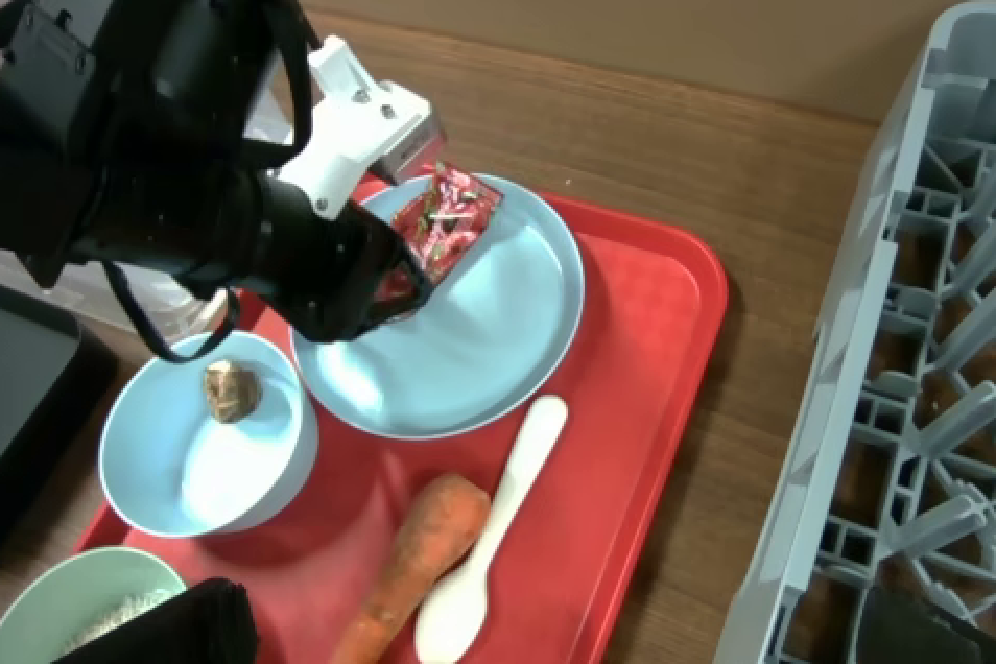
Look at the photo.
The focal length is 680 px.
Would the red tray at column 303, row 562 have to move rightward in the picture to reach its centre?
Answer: yes
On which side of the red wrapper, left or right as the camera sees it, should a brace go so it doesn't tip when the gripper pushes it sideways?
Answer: left
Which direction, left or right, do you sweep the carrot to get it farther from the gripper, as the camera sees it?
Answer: left
